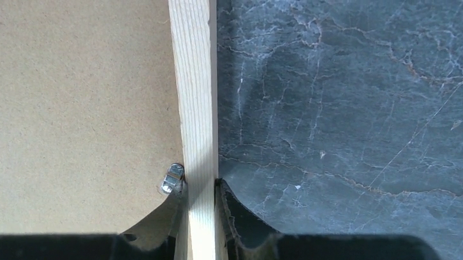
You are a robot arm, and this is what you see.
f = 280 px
Measured from the camera, the wood strip near (192, 27) is 4.4 in away.
